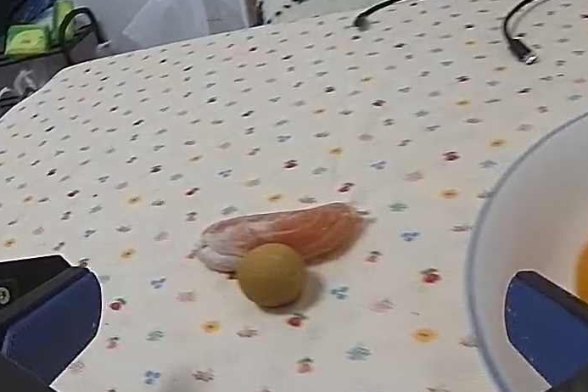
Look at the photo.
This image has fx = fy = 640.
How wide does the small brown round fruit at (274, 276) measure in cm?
2.7 cm.
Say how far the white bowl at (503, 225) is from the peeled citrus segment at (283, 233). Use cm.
9.4 cm.
